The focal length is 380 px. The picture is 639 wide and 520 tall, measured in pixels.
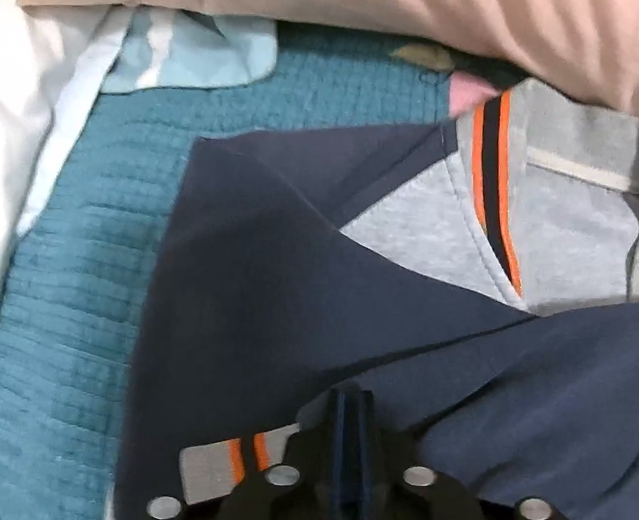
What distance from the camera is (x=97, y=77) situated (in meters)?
0.205

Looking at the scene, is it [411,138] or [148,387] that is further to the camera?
[411,138]

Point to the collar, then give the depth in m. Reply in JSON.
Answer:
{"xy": [496, 181], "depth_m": 0.164}

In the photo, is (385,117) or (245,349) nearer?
(245,349)

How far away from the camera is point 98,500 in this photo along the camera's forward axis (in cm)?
13.8

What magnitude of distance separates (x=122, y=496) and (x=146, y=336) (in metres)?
0.066

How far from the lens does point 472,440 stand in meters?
0.128

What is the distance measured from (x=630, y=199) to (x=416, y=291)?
5.97 inches

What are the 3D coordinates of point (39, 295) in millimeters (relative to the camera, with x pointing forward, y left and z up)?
(173, 161, -14)

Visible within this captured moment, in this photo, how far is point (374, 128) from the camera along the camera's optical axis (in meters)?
0.178

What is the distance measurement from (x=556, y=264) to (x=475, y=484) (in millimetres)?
108

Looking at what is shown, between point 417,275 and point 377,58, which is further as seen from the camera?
point 377,58

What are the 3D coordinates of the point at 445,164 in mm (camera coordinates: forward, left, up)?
(167, -58, 46)

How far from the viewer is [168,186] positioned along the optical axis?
183 millimetres

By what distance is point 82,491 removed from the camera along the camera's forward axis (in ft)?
0.457

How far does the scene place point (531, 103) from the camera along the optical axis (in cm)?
16.9

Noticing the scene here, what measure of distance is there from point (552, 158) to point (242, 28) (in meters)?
0.187

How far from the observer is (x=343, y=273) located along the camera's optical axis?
0.146 meters
